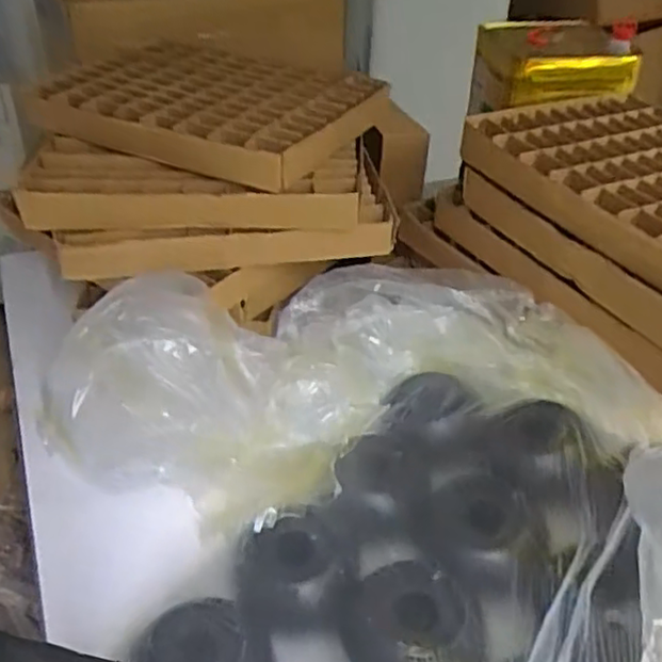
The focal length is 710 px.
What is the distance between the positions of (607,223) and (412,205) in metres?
0.444

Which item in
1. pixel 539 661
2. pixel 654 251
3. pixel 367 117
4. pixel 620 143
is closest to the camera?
pixel 539 661

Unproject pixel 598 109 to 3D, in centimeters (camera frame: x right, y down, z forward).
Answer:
(39.4, -32.7, 104.7)

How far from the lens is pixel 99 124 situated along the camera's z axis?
1007 mm

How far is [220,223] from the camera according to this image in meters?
0.974

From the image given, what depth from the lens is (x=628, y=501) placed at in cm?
67.9

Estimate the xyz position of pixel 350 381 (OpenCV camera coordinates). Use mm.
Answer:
(27, 70, 988)

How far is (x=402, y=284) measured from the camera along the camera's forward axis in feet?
3.206

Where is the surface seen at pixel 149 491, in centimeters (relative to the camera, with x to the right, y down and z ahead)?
(-22.5, 20.0, 88.1)

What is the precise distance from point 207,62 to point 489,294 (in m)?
0.638

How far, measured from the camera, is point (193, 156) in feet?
3.141

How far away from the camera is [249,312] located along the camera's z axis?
1.094m

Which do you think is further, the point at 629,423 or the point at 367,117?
the point at 367,117

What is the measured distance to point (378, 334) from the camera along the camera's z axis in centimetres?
95.8

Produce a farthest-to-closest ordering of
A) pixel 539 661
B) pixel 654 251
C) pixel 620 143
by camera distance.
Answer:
pixel 620 143 > pixel 654 251 > pixel 539 661

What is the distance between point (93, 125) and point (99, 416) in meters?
0.468

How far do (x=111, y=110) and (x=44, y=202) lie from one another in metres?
0.165

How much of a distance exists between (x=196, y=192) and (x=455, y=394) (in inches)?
17.23

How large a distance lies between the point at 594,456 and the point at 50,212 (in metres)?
0.752

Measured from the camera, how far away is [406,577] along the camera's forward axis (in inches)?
26.24

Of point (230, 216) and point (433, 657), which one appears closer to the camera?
point (433, 657)

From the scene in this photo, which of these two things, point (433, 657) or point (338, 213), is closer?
point (433, 657)

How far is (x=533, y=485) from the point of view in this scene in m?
0.746
